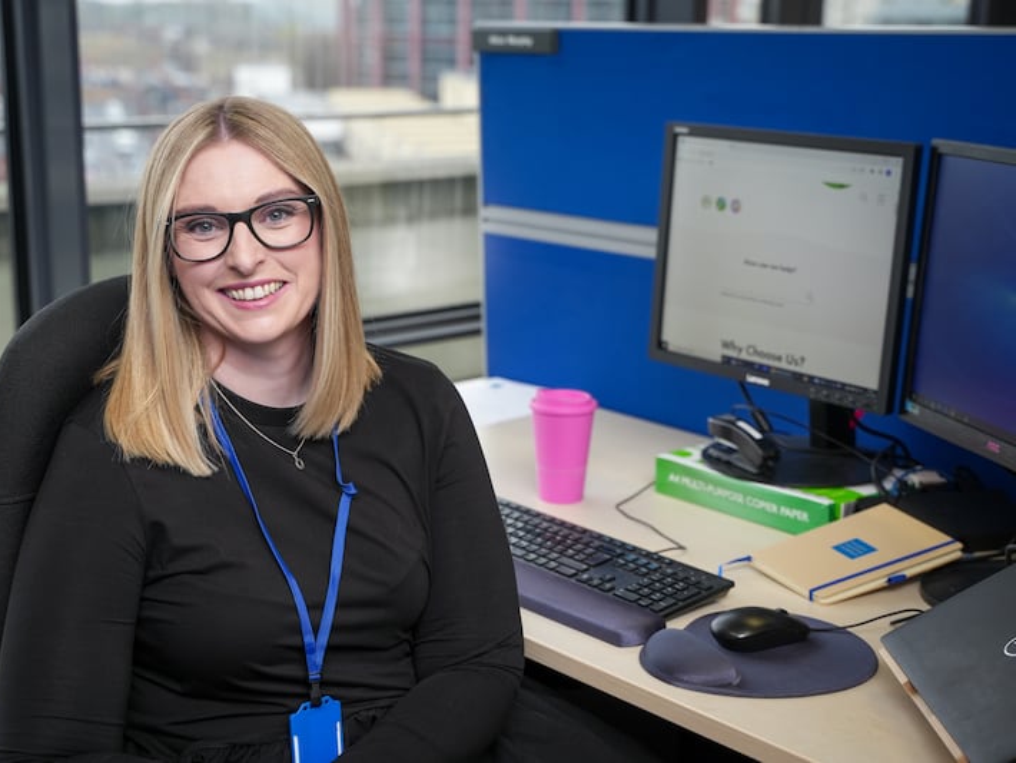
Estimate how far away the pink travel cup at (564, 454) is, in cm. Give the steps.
Edge pixels: (564, 389), (564, 505)
Actual size ≈ 15.9 cm
Size in the image = 505 - 389 = 116 px
Focal length ≈ 1320 px
Distance from the camera = focal length * actual size / size in the image = 1320 * 15.9 / 116 = 180.9 cm
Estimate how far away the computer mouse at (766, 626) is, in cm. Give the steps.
Edge pixels: (710, 629), (810, 629)
Actual size ≈ 10.5 cm
Size in the image = 810 - 710 = 100 px
Distance from the camera = focal length * actual size / size in the image = 1320 * 10.5 / 100 = 138.6 cm
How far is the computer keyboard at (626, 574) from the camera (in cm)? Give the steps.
Edge pixels: (497, 502), (732, 586)
Actual size ≈ 28.9 cm
Size in the image = sqrt((732 - 497)^2 + (586 - 502)^2) = 250 px
Distance from the camera = focal length * actual size / size in the image = 1320 * 28.9 / 250 = 152.6 cm
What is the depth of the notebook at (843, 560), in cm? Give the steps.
Edge pixels: (751, 564), (962, 543)
Actual size ≈ 25.1 cm
Size in the image = sqrt((962 - 751)^2 + (564 - 543)^2) = 212 px
Distance from the camera = focal length * actual size / size in the image = 1320 * 25.1 / 212 = 156.3 cm
